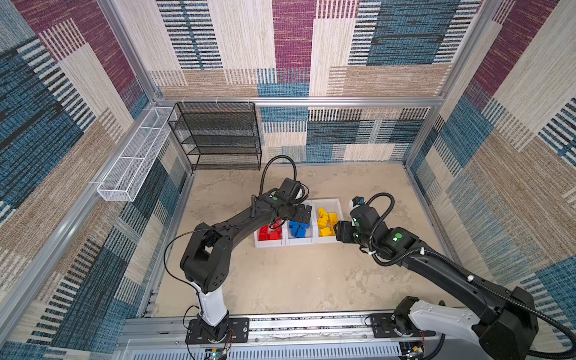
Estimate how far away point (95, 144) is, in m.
0.669
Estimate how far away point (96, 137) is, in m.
0.672
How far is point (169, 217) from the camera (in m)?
1.072
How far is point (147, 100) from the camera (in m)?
0.920
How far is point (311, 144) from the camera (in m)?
1.180
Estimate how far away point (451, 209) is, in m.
0.949
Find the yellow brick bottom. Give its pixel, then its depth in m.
(325, 232), 0.930 m
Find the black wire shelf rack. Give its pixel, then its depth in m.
(214, 136), 1.118 m
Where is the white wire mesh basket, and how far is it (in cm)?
(124, 181), 71.3 cm
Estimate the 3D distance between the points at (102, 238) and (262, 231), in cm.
52.7
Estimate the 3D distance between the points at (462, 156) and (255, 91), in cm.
85.6
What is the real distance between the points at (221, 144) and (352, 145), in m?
0.671
